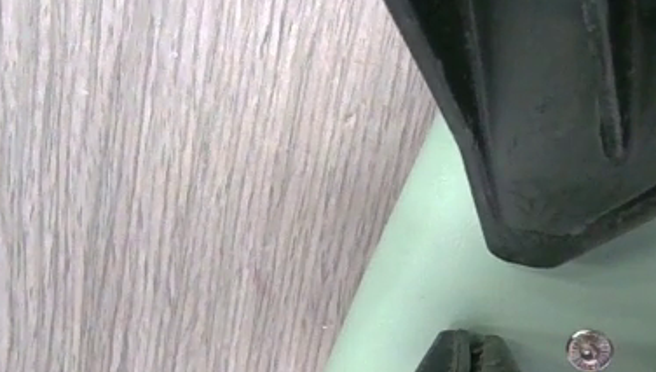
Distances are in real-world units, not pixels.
How far is pixel (606, 320) away from pixel (346, 145)?
=> 6.5 centimeters
Using depth, how far is pixel (400, 348) from pixel (318, 4)?
=> 7.1 centimeters
Under 7 centimeters from the camera, pixel (606, 320)? (yes/no)
=> no
Pixel (13, 172) vs pixel (417, 130): how much deeper into the scene is the first?
=> 2.5 centimeters
What's the distance from my viewpoint to pixel (400, 348)?
=> 15.4 centimeters
